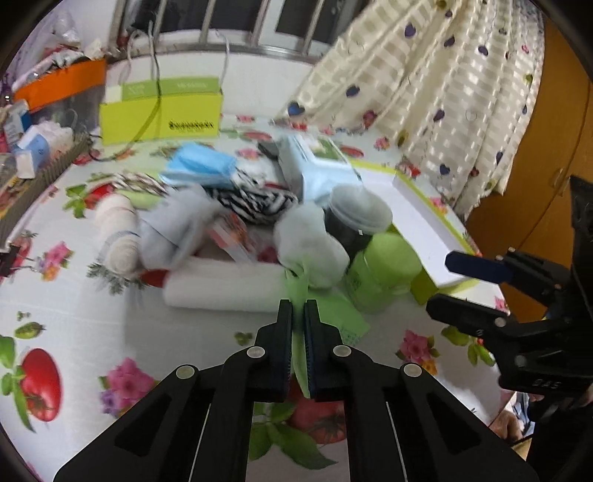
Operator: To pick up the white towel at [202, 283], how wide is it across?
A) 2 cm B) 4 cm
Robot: B
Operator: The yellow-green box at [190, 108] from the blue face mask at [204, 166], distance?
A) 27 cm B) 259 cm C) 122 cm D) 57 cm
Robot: A
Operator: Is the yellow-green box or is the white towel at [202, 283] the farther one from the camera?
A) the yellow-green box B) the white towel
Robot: A
